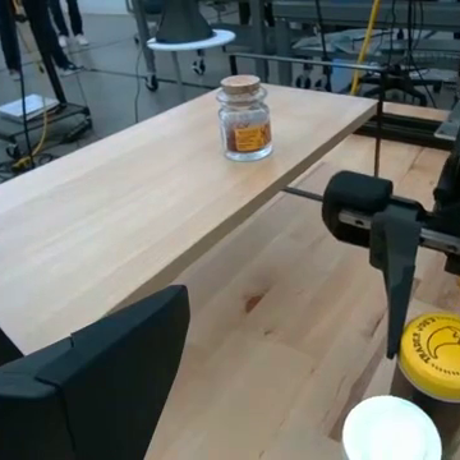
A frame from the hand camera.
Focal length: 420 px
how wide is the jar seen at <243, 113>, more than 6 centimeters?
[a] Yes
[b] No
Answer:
b
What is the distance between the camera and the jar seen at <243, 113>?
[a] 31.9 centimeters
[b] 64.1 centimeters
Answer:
a
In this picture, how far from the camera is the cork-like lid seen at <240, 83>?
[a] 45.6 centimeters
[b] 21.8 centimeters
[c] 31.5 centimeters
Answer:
c
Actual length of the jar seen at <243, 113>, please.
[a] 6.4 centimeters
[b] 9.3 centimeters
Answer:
a
